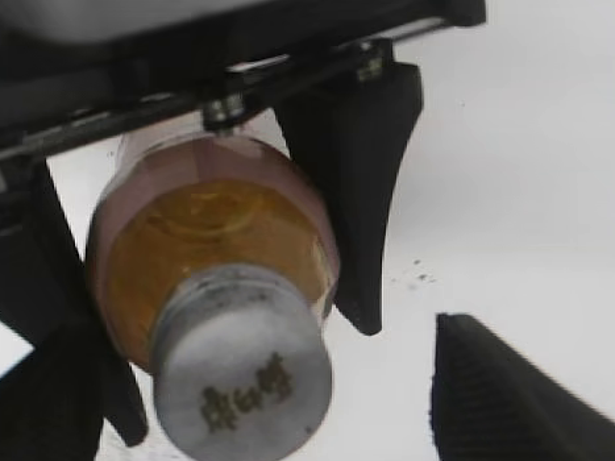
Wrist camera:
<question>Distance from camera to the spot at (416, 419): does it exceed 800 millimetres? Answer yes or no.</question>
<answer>no</answer>
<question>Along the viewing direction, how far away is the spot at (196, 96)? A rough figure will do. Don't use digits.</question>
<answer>one hundred eighteen millimetres</answer>
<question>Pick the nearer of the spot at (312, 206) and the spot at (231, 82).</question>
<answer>the spot at (231, 82)</answer>
